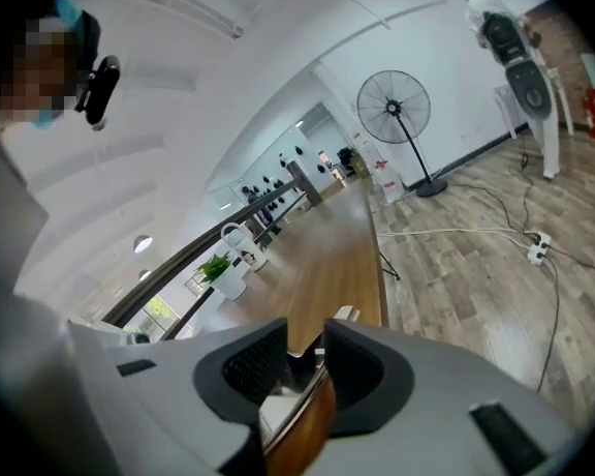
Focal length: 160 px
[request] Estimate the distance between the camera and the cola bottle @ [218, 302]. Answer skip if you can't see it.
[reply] skip
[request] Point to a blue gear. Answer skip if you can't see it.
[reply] skip
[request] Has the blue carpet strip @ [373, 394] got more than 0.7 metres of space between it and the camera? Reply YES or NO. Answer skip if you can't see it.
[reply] skip
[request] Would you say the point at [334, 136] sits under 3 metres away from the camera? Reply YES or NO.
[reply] NO
